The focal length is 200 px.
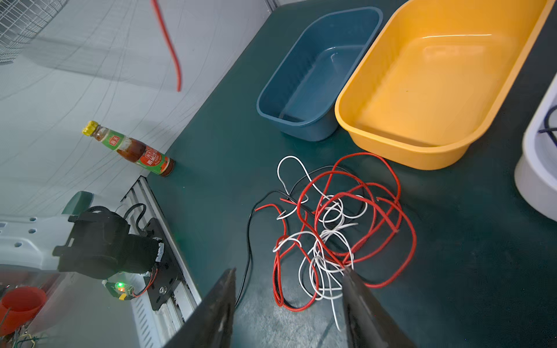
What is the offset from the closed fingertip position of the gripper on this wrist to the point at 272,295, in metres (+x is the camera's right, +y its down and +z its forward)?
(-0.020, 0.113, 0.172)

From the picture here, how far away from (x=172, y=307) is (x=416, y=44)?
0.593 m

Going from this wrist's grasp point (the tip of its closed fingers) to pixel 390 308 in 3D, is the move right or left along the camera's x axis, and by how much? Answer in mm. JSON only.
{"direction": "right", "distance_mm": 107}

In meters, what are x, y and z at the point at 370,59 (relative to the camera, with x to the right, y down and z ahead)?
(0.124, -0.152, 0.294)

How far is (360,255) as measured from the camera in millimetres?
238

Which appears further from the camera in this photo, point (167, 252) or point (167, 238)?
point (167, 238)

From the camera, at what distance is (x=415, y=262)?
0.690 feet

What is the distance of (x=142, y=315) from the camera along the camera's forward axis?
361mm

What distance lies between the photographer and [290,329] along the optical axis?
0.238 meters

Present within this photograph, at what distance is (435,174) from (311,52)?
1.107 ft

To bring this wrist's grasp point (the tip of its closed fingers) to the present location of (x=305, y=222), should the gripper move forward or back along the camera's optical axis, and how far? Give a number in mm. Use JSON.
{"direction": "forward", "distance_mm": 176}

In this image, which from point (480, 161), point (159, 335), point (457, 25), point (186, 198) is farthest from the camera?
point (186, 198)

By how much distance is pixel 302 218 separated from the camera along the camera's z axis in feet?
0.922

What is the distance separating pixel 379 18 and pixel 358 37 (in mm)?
67

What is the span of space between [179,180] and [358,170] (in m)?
0.447

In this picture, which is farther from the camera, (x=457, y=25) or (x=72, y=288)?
(x=72, y=288)

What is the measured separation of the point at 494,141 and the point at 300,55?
0.344 m

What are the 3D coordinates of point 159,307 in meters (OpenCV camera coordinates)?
(-0.228, 0.233, 0.345)

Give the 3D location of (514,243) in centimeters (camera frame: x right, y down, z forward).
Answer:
(21.1, 6.7, 18.2)

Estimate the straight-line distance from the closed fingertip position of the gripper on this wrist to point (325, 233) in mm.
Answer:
181

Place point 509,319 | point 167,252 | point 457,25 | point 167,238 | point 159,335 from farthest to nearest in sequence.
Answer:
point 167,238 > point 167,252 > point 159,335 > point 457,25 > point 509,319

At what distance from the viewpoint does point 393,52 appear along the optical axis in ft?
1.060

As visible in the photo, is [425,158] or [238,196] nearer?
[425,158]

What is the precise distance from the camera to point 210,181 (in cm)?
44.6

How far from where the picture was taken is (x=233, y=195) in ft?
1.277

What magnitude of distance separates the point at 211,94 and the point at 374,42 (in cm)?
53.1

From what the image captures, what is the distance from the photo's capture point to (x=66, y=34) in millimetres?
437
